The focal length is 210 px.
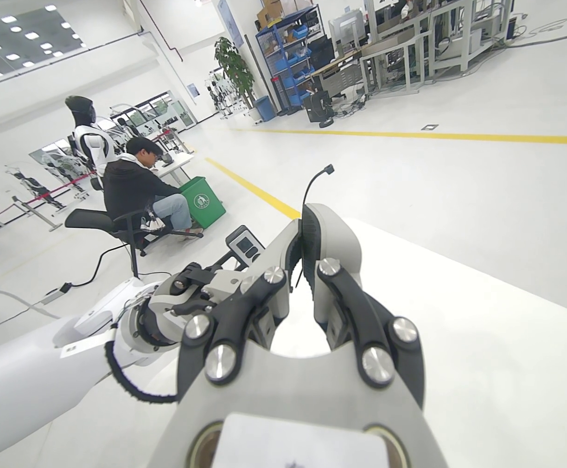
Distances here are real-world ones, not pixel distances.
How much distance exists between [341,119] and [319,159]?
123.9 cm

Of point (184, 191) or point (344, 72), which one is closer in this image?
point (184, 191)

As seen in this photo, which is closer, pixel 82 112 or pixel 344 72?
pixel 82 112

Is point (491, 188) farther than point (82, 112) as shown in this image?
No

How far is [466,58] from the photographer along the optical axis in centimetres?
229.5

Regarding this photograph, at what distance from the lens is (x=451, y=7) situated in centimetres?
207.7

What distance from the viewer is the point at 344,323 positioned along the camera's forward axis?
77mm

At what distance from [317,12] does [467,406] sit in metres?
5.719

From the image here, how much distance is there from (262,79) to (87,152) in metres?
3.810

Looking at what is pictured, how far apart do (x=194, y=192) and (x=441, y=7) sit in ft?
12.298

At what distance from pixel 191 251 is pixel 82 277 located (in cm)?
164.3

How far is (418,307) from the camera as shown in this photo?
333 millimetres

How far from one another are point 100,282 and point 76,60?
5.826 meters

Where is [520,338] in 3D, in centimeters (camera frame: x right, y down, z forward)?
(30.8, 13.4, 25.3)

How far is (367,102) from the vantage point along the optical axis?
3.197 metres

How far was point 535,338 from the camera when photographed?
246 mm

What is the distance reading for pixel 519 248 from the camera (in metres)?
0.892

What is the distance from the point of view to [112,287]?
7.649ft

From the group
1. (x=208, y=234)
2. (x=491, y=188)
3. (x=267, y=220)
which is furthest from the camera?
(x=208, y=234)

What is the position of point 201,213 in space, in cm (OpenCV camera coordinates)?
(-86.9, -23.2, 228.8)

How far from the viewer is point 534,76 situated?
67.82 inches

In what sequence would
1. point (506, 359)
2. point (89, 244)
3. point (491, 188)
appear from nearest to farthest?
point (506, 359) < point (491, 188) < point (89, 244)

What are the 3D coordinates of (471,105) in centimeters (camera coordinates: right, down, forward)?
(192.3, -130.7, 184.2)
